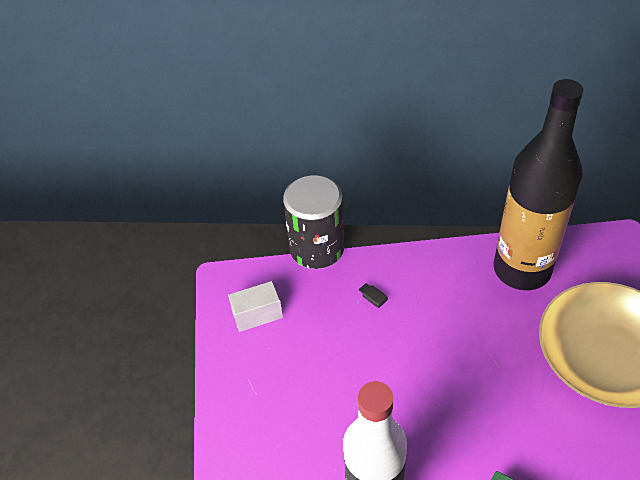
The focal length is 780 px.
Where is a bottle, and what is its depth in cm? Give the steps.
Location: (541, 195)
Edges: (511, 176), (576, 192)
Span in the image = √((576 - 511)² + (192 - 176)²) = 67 px
Actual span ≈ 7.3 cm
Depth = focal length × actual span / span in the image = 780 × 7.3 / 67 = 85.0 cm
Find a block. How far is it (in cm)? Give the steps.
Location: (255, 306)
Edges: (233, 313), (278, 298)
Span in the image = √((278 - 233)² + (313 - 298)²) = 47 px
Actual span ≈ 5.7 cm
Depth = focal length × actual span / span in the image = 780 × 5.7 / 47 = 94.6 cm
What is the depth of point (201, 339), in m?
0.983
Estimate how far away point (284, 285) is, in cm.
102.9
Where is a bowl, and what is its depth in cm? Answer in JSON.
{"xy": [595, 341], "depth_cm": 94.9}
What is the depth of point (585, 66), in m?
1.234
